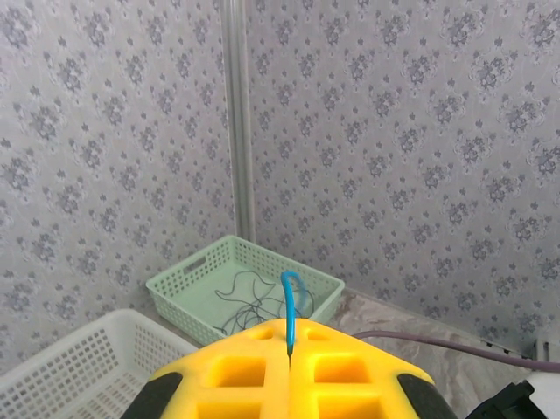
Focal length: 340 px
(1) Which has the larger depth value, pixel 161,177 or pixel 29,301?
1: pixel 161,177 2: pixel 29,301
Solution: 1
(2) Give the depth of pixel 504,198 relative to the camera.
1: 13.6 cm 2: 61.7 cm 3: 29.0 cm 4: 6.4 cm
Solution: 2
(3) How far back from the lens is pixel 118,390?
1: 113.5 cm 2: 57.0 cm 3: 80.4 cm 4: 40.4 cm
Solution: 2
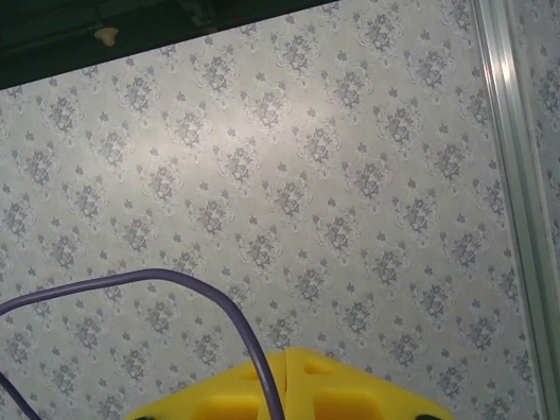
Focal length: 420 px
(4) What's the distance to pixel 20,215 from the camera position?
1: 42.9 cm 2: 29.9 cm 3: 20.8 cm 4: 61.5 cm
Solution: 4
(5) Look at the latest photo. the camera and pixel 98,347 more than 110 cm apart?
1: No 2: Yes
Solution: 1
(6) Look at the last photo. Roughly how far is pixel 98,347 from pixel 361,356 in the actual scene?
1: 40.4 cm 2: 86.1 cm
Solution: 1
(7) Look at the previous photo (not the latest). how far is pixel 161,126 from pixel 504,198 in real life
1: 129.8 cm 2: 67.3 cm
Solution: 2
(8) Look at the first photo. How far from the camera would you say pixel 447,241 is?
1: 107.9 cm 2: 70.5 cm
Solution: 2
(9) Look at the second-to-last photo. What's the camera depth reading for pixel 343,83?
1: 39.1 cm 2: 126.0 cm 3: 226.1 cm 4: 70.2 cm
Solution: 4
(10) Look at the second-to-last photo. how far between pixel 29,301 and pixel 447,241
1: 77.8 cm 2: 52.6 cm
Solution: 1
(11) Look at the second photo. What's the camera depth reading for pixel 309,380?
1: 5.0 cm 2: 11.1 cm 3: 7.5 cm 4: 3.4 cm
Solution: 3
